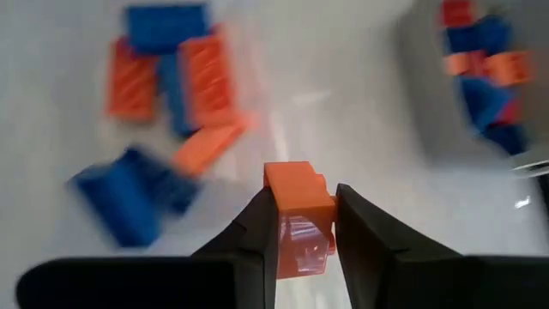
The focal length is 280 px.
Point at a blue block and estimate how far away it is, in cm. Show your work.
Position in the image: (163, 25)
Edge pixels: (127, 30), (209, 28)
Span in the image = sqrt((209 - 127)**2 + (30 - 28)**2) = 82 px
Real span ~ 5.8 cm
Depth = focal length * real span / span in the image = 280 * 5.8 / 82 = 19.8 cm
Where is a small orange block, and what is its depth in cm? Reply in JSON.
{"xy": [508, 67], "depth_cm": 28.0}
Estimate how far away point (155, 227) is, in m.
0.200
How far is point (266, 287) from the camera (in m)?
0.072
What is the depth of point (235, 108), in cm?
20.8
